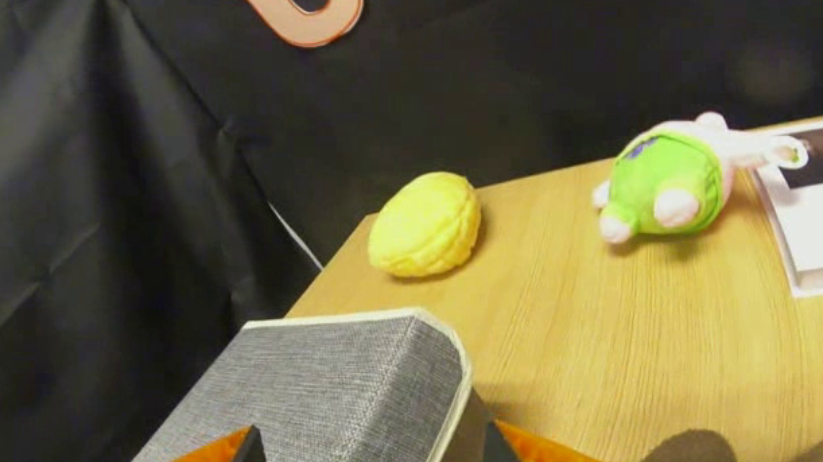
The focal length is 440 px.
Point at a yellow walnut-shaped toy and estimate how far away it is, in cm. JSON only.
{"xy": [427, 222], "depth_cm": 56.4}
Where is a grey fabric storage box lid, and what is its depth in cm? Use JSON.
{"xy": [345, 447], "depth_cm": 19.4}
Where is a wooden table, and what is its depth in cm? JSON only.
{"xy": [709, 381], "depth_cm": 25.0}
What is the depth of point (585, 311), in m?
0.40
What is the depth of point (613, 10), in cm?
48.9
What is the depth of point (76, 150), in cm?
84.9
